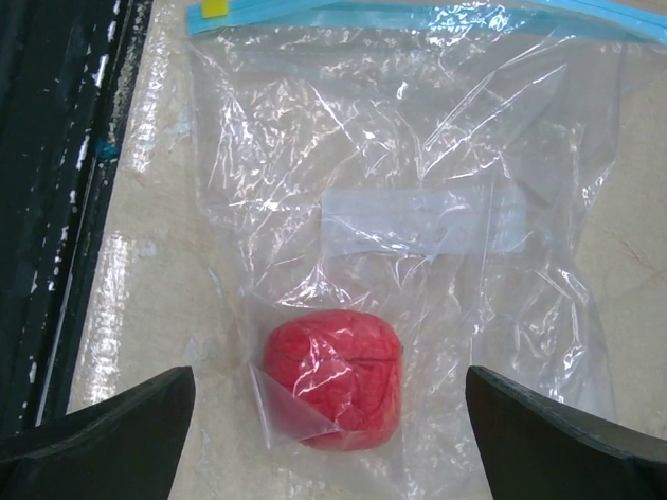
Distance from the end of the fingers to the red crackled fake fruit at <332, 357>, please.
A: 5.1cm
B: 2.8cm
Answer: A
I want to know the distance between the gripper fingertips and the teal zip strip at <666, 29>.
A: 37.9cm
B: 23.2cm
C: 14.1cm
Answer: B
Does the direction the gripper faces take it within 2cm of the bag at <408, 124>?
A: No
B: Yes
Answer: A
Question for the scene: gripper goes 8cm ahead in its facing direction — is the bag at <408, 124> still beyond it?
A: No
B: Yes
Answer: B
